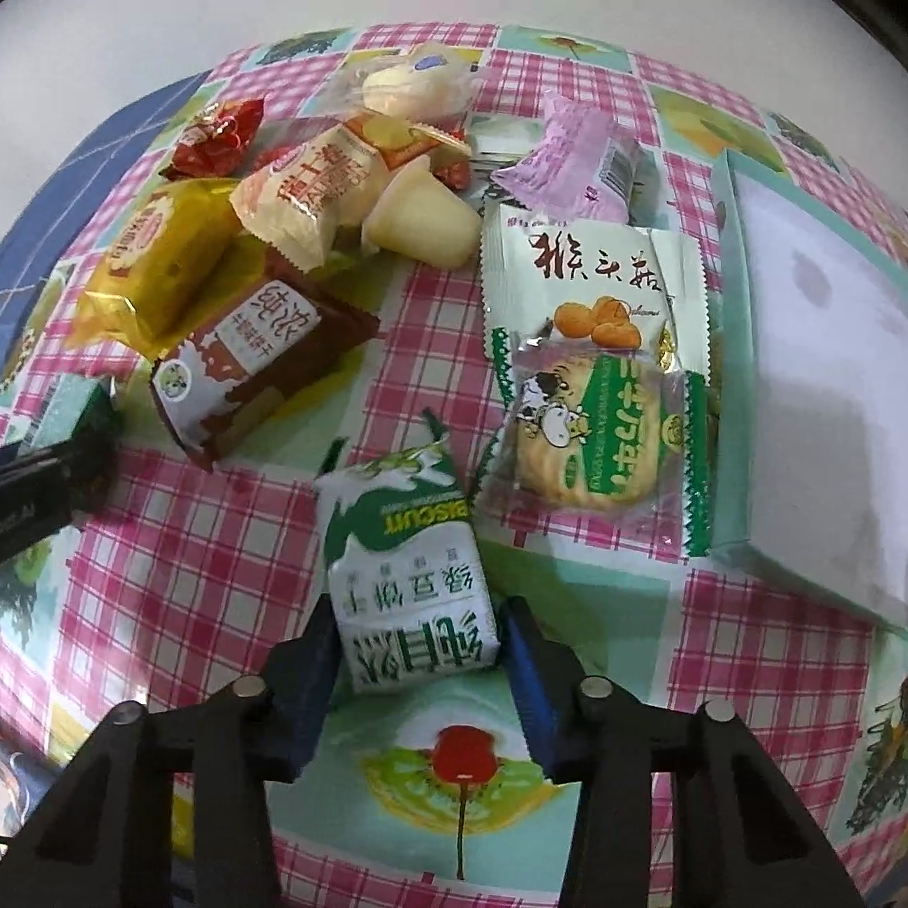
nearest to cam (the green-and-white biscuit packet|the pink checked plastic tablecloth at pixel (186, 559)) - the green-and-white biscuit packet
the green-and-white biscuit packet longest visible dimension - 6.0 centimetres
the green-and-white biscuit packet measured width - 3.9 centimetres
